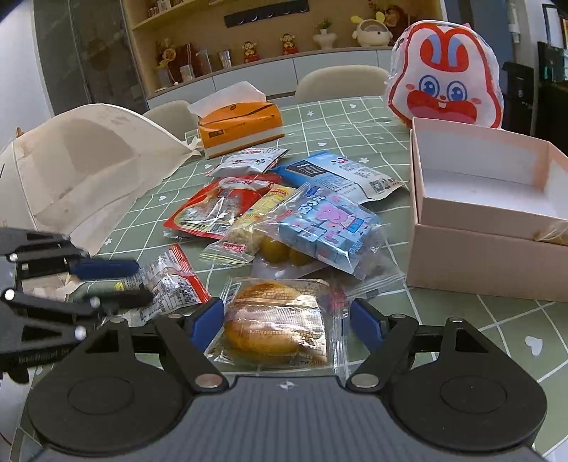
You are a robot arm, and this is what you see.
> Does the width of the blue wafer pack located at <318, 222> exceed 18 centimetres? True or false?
False
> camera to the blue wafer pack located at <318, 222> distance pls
Approx. 0.188 metres
